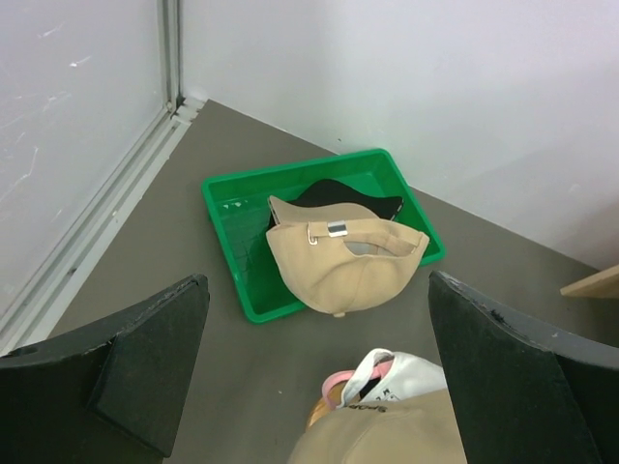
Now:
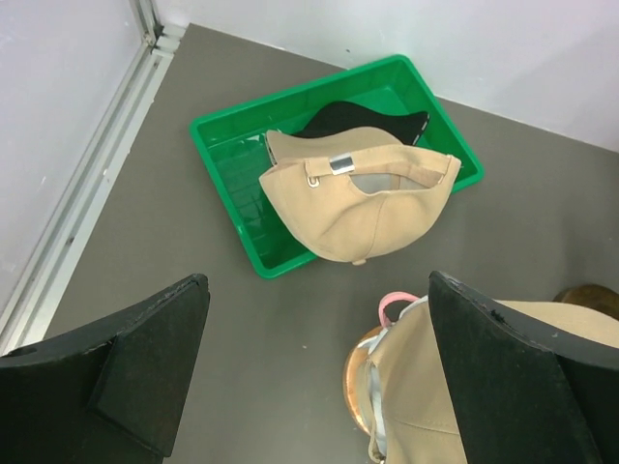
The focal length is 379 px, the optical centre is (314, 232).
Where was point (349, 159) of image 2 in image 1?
[343, 226]
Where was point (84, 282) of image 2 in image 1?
[81, 311]
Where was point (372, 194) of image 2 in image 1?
[359, 256]
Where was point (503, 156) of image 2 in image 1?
[461, 241]
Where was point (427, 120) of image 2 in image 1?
[401, 203]
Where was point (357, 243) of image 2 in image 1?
[340, 296]
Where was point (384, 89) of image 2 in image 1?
[366, 174]
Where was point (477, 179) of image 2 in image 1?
[439, 257]
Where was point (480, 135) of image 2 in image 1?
[442, 222]
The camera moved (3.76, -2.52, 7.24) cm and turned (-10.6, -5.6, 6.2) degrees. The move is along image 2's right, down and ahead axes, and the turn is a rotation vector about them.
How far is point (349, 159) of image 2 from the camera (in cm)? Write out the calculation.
In image 1: (343, 226)
Lens distortion: small
Without the rotation = (343, 226) rotated by (10.6, 5.6, -6.2) degrees = (377, 149)
Shift in x = 377 - 349 = 28 px
Pixels from centre = 377 - 314 = 63 px
Depth = (focal length * move right - pixels from centre * move ahead) / shift = (379 * 3.76 - 63 * 7.24) / 28 = (1425.04 - 456.12) / 28 = 968.92 / 28 = 34.6 cm
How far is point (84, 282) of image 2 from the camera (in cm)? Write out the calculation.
In image 1: (81, 311)
Lens distortion: small
Without the rotation = (81, 311) rotated by (10.6, 5.6, -6.2) degrees = (140, 258)
Shift in x = 140 - 84 = 56 px
Pixels from centre = 140 - 314 = -174 px
Depth = (focal length * move right - pixels from centre * move ahead) / shift = (379 * 3.76 - (-174) * 7.24) / 56 = (1425.04 - (-1259.76)) / 56 = 2684.8 / 56 = 47.9 cm
